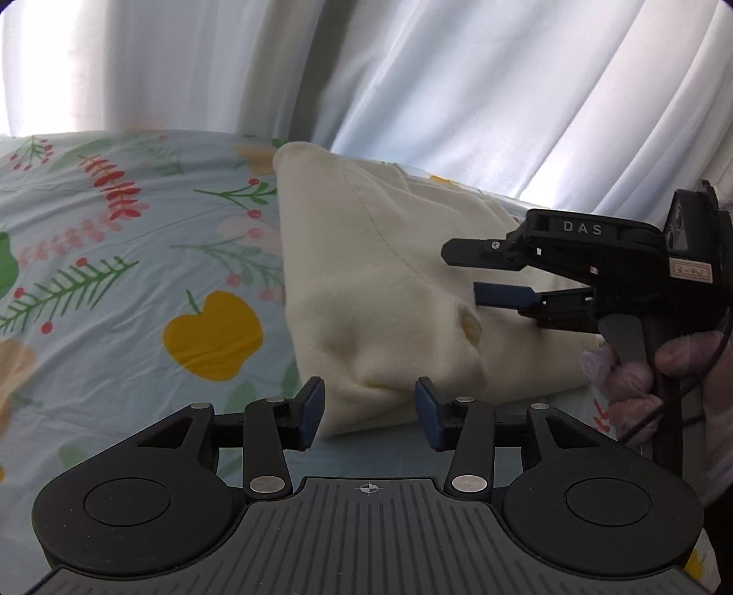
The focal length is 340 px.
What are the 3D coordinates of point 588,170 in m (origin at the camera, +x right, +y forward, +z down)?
(0.393, 0.484, -0.236)

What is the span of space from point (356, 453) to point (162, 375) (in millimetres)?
118

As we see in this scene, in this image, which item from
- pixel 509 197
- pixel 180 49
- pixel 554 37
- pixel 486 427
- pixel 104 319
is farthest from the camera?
pixel 509 197

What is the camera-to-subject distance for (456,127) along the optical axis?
1.420 feet

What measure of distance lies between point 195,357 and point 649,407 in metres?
0.249

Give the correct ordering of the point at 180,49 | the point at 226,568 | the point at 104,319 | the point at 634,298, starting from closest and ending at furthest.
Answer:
the point at 226,568 → the point at 634,298 → the point at 104,319 → the point at 180,49

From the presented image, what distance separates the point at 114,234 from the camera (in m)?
0.213

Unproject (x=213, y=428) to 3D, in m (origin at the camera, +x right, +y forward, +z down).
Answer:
(-0.043, 0.084, 0.035)

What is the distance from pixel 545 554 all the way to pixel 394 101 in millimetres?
458

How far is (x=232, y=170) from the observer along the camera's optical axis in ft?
0.996

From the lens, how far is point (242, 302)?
217mm

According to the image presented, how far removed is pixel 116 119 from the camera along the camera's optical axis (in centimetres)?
29.3

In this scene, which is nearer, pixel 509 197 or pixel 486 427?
pixel 486 427

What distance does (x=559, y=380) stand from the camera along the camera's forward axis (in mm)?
243

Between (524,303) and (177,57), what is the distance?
0.433m

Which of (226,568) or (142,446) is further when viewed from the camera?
(142,446)

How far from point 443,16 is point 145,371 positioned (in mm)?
452

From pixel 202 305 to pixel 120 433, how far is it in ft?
0.323

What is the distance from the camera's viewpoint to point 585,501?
4.8 centimetres

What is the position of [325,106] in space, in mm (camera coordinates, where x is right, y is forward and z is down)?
(-53, 376, -244)

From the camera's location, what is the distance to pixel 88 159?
0.802 feet

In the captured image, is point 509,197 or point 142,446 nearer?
point 142,446

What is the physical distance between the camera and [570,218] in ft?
0.469
